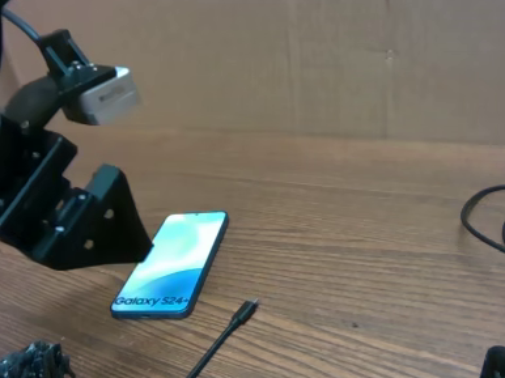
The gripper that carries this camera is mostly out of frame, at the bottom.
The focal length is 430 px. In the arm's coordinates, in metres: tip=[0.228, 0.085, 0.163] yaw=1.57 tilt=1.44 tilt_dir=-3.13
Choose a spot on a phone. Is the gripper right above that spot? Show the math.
Phone: at (172, 281)
Going straight down, the gripper lands: below the picture
Error right in the picture: about -0.115 m
Error up in the picture: about 0.235 m
Picture right, in the arm's axes = (cos(yaw), sin(yaw)) = (cos(1.57), sin(1.57)) = (0.001, 1.000)
Picture up, in the arm's axes = (-sin(yaw), cos(yaw)) = (-1.000, 0.001)
Move = error right * picture right + error up * picture up = -0.115 * (0.001, 1.000) + 0.235 * (-1.000, 0.001) = (-0.235, -0.115) m
Target = tip + move = (0.228, 0.085) + (-0.235, -0.115) = (-0.007, -0.030) m
Length of the move = sqrt((-0.235)^2 + (-0.115)^2) = 0.262 m
Lined up (within 0.02 m)? 0.262 >= 0.02, so no
